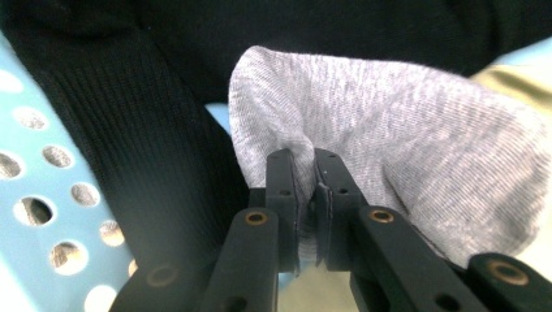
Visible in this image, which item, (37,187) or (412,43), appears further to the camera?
(412,43)

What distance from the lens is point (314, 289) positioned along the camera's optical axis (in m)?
0.13

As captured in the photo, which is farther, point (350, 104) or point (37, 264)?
point (350, 104)

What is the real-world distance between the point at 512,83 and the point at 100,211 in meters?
0.15

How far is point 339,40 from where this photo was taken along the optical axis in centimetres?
11.5

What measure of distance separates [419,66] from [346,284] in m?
0.09

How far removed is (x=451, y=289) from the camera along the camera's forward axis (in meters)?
0.05

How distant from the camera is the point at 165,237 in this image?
0.10 metres

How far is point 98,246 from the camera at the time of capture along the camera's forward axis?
8.4cm

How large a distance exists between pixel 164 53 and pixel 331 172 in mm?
91

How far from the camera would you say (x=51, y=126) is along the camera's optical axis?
0.09 meters

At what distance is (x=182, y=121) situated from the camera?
11.9cm

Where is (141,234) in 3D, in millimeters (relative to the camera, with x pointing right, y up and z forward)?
(-46, -27, 97)

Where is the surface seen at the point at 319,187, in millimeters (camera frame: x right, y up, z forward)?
(13, -10, 85)

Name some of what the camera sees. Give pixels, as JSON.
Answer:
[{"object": "grey sock", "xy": [391, 142]}]

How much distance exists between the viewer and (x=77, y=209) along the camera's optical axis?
0.279 ft

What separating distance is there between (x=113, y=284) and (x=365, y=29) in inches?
4.85
